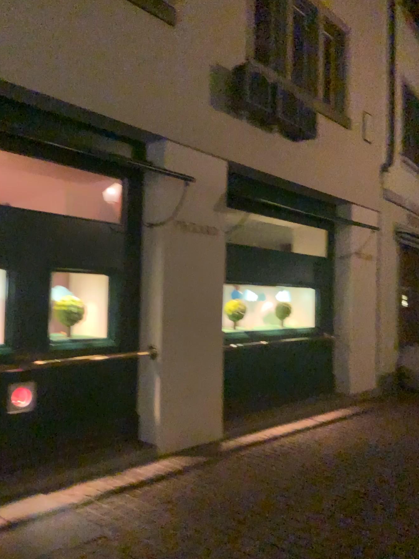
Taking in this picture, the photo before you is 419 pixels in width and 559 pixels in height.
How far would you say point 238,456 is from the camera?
498 centimetres

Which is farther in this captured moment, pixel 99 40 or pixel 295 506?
pixel 99 40

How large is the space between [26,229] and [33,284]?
461 millimetres

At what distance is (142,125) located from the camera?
4.71 m

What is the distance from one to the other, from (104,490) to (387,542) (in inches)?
82.7

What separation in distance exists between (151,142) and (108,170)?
48 cm

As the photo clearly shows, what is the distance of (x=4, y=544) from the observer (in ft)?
10.0

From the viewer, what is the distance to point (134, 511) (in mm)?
3648

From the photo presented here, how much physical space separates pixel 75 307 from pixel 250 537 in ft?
8.14

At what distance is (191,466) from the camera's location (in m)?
4.66

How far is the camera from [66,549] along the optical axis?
3.06 m

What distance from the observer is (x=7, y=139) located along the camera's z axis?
4019 millimetres

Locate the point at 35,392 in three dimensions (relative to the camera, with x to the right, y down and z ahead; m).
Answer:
(-1.48, 0.97, 4.29)

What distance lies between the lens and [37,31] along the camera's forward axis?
3896mm

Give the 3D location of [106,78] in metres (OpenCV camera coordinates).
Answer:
(-0.90, -1.77, 4.41)

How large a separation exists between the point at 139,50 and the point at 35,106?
1305mm

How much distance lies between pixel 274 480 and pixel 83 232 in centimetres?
281

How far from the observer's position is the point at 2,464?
399 cm

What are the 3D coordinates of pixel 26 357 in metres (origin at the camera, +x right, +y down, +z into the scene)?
(-1.53, 0.65, 4.21)
